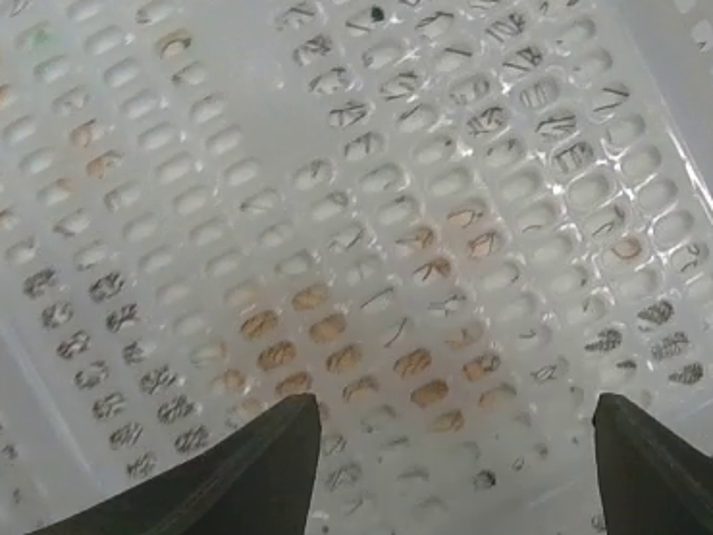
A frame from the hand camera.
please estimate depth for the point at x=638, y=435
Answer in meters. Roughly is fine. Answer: 0.11
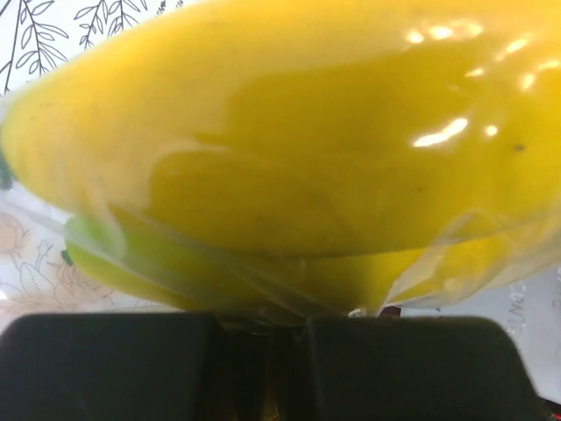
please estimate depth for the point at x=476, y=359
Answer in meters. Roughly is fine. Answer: 0.03
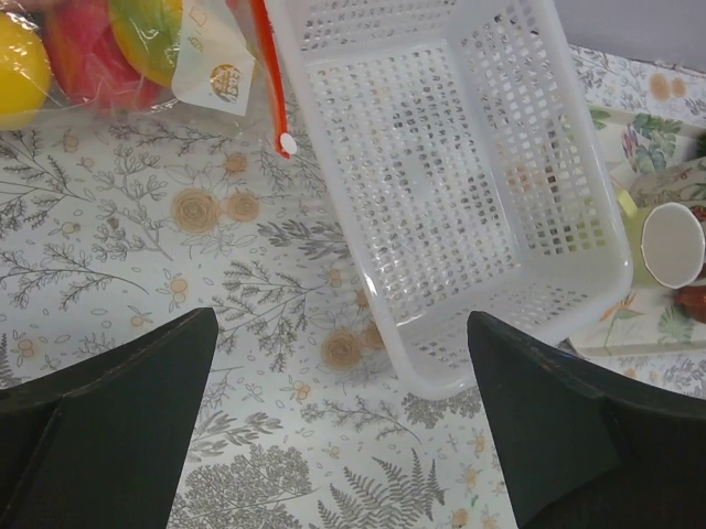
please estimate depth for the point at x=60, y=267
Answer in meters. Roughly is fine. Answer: 0.33
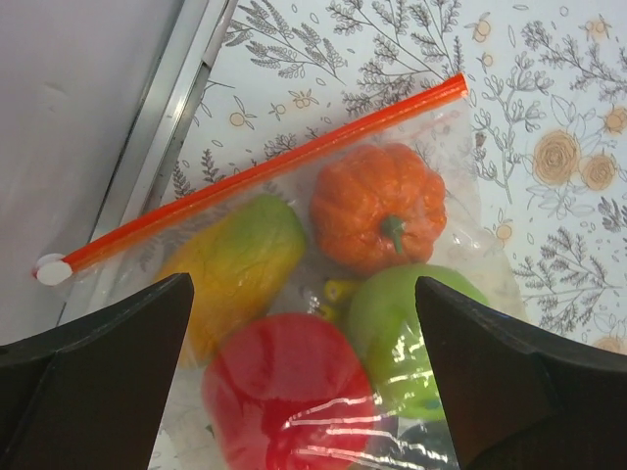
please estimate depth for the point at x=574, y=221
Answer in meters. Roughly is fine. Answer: 0.29
